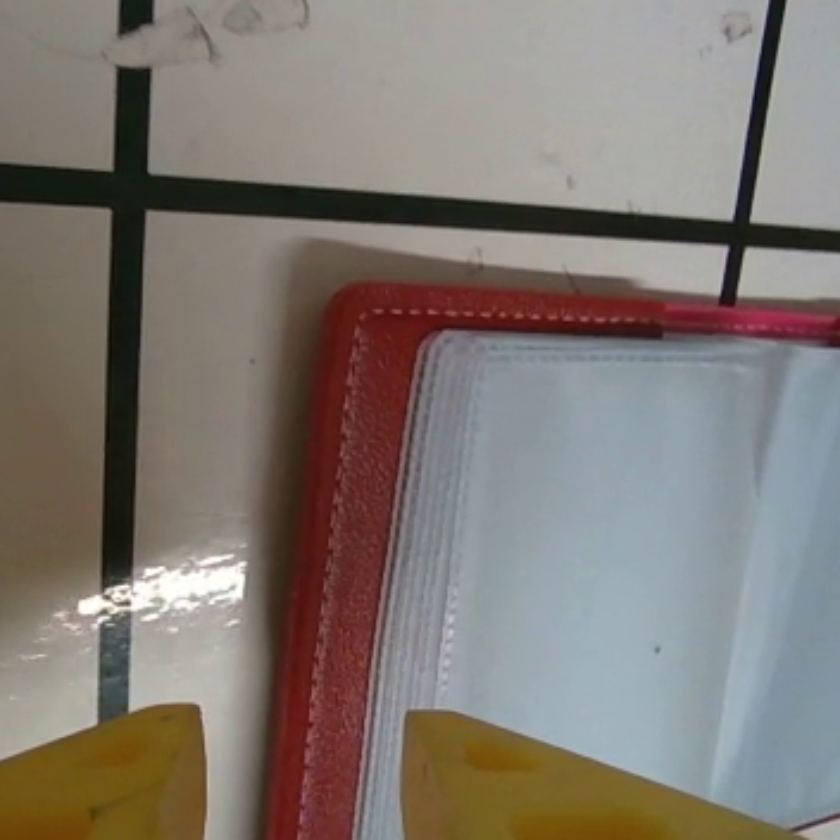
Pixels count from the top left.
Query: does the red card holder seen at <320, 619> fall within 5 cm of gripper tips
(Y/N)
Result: Y.
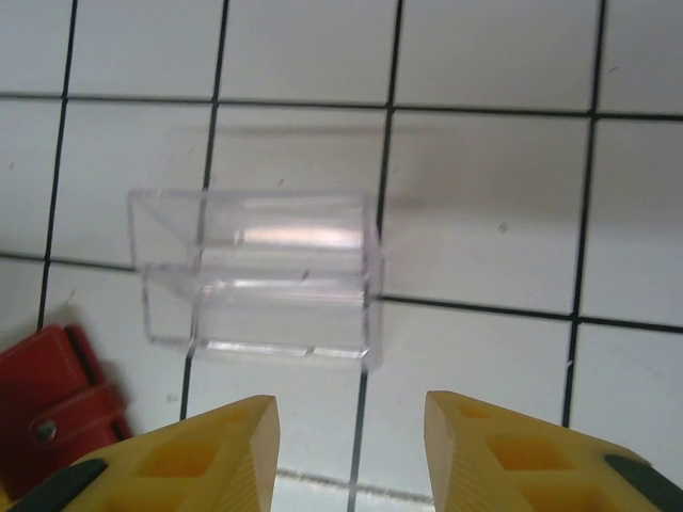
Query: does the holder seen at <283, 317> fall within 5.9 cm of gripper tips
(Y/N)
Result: N.
